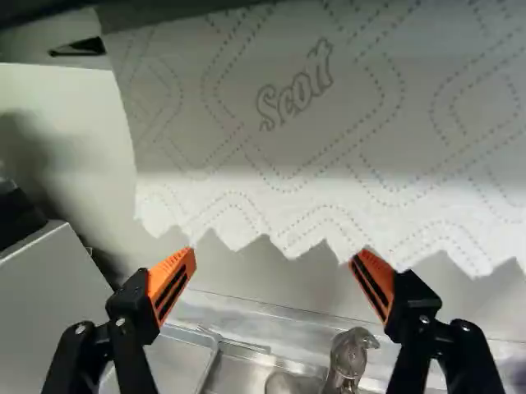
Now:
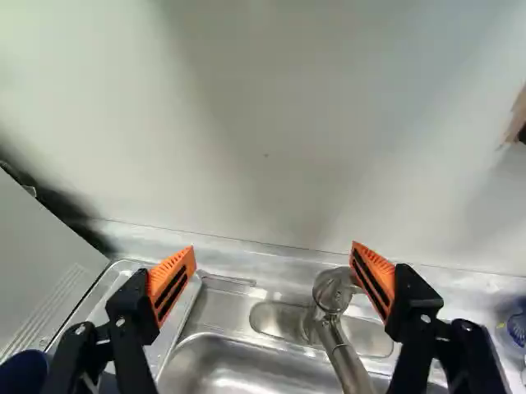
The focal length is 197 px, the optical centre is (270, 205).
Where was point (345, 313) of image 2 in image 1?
[365, 388]
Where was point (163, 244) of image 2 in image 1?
[186, 304]
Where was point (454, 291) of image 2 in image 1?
hidden
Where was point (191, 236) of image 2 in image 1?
[214, 297]
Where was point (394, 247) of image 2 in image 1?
hidden
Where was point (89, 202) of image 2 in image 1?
[129, 261]
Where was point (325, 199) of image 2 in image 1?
[337, 266]
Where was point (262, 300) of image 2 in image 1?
[278, 369]
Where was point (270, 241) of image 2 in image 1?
[287, 304]
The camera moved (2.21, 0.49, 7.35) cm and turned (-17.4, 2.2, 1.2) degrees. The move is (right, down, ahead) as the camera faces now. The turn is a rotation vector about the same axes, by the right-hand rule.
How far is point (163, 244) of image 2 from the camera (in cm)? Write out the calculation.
In image 1: (186, 304)
Lens distortion: small
With the camera's turn undone = (186, 304) rotated by (17.4, -2.2, -1.2) degrees = (187, 240)
Shift in x = 187 - 163 = 24 px
Pixels from centre = 187 - 270 = -83 px
Depth = (focal length * move right - pixels from centre * move ahead) / shift = (197 * 2.21 - (-83) * 7.35) / 24 = (435.37 - (-610.05)) / 24 = 1045.42 / 24 = 43.6 cm
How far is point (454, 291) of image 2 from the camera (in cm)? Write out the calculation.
In image 1: hidden, so can't triangulate
Depth ≈ 34.0 cm
